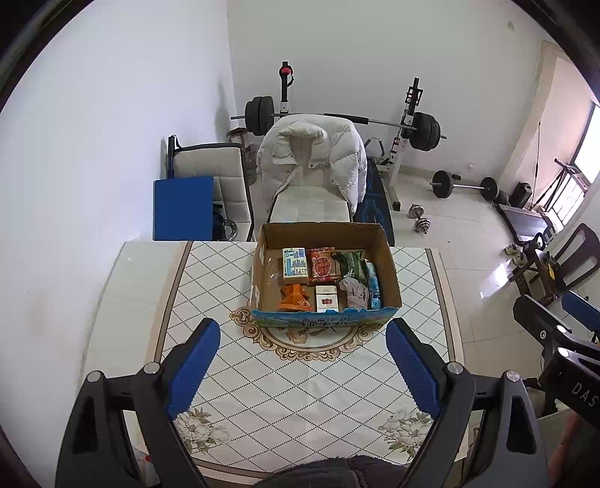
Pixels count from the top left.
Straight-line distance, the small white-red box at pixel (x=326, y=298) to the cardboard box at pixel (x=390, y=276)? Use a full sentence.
The estimated distance from the cardboard box at pixel (x=390, y=276) to the small white-red box at pixel (x=326, y=298) is 0.173 m.
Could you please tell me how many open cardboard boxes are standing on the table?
There is one open cardboard box on the table.
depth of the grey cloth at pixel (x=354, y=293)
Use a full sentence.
Looking through the camera, the grey cloth at pixel (x=354, y=293) is about 0.547 m away.
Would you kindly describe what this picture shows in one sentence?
An open cardboard box of small packaged items sits on a diamond-patterned table between two black and blue grippers, with a jacket-draped chair and exercise equipment in the room behind it.
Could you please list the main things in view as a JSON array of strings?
["cardboard box", "small packets and boxes", "grey cloth item", "orange item", "table with diamond-patterned cover", "chair", "white puffy jacket", "barbell on a rack", "barbell on the floor", "dumbbells", "treadmill", "dark brown chair", "blue panel", "black and blue grippers"]
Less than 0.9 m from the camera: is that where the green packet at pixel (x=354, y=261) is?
Yes
